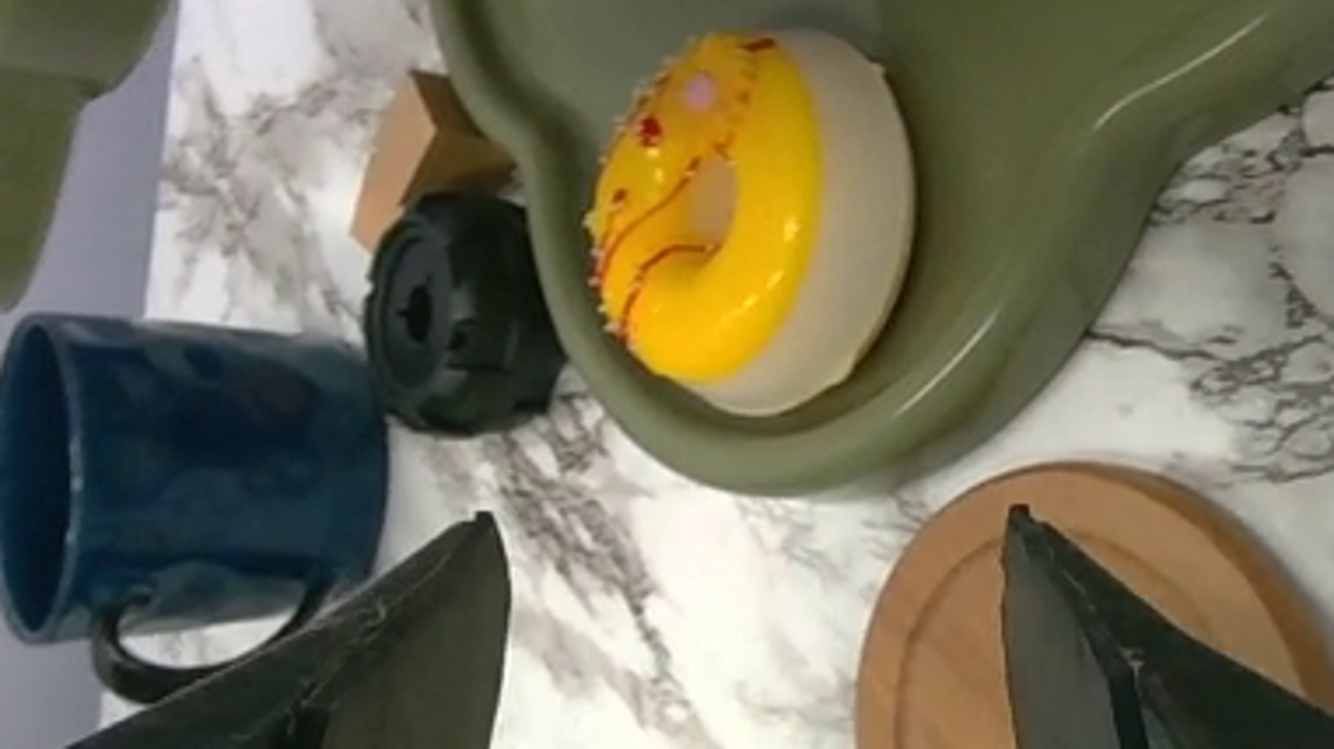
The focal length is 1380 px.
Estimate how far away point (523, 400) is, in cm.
32.3
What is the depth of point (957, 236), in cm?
22.8
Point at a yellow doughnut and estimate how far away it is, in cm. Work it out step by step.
Position in the image: (754, 187)
Edges: (674, 379), (842, 44)
Size in the image = √((842 − 674)² + (379 − 44)²) = 375 px
Physical size ≈ 6.5 cm
Depth = focal length × physical size ÷ size in the image = 1380 × 6.5 ÷ 375 = 23.9 cm
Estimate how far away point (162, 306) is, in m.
0.546
